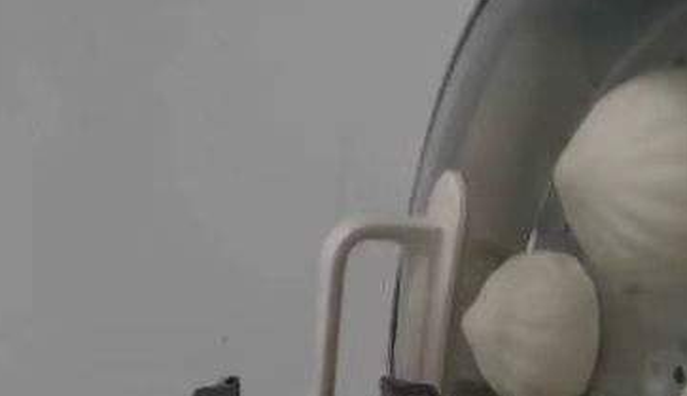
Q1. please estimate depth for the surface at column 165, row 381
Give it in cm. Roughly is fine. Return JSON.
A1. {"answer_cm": 51}

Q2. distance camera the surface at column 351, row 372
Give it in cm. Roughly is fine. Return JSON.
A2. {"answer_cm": 53}

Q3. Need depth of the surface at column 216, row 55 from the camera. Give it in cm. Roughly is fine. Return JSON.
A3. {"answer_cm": 52}

